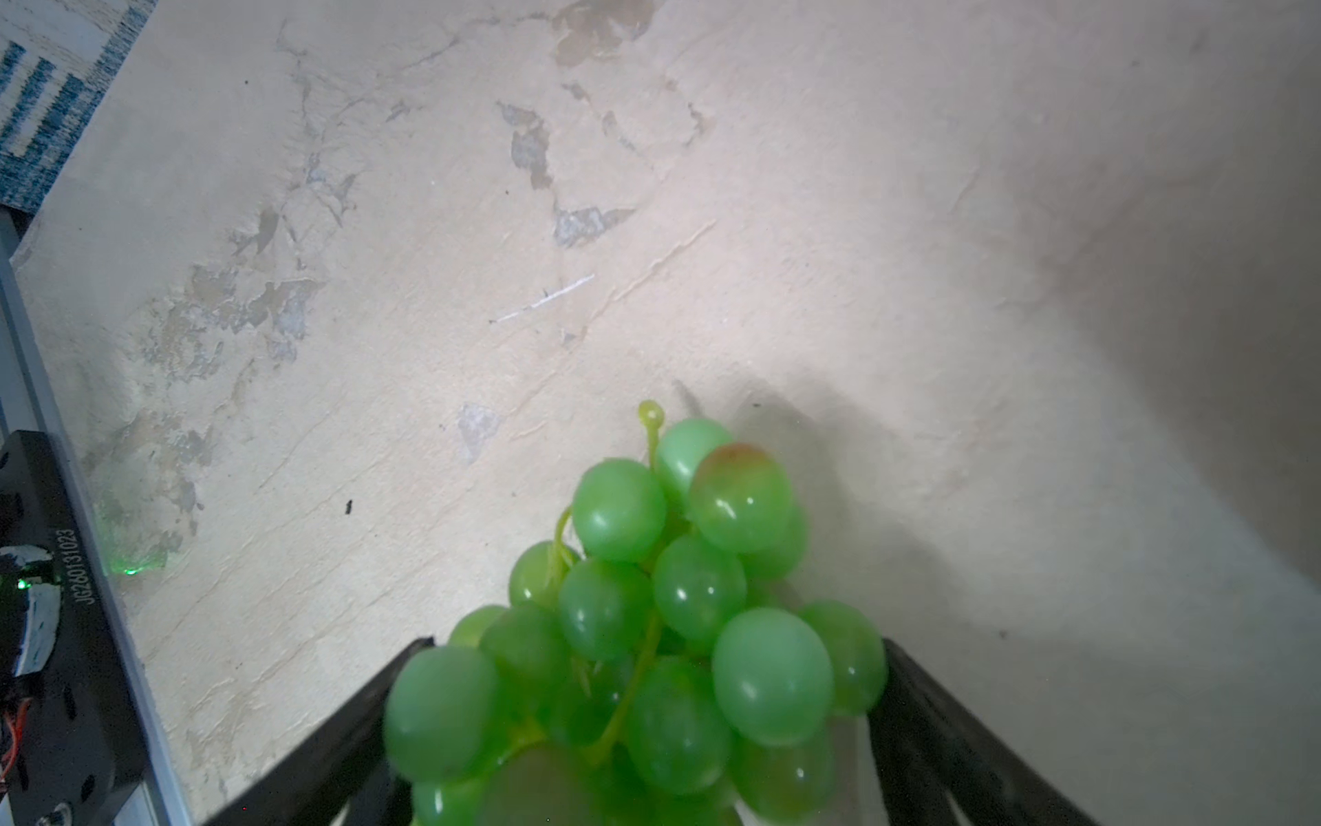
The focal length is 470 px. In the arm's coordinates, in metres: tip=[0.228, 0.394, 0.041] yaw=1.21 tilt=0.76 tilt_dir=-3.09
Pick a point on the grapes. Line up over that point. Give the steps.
Grapes: at (644, 644)
Going straight down, the gripper lands at: (648, 673)
Error right in the image ≈ 0.005 m
Error up in the image ≈ 0.009 m
Image right, in the arm's axes = (cos(yaw), sin(yaw)) = (cos(1.21), sin(1.21)) = (0.353, 0.936)
Image up, in the arm's axes = (-sin(yaw), cos(yaw)) = (-0.936, 0.353)
Move = error right * image right + error up * image up = 0.005 * (0.353, 0.936) + 0.009 * (-0.936, 0.353) = (-0.007, 0.008) m
New position = tip + move = (0.228, 0.394) + (-0.007, 0.008) = (0.221, 0.402) m
Distance to move = sqrt((-0.007)^2 + 0.008^2) = 0.011 m
Lined up already (within 0.02 m)? 0.011 < 0.02, so yes
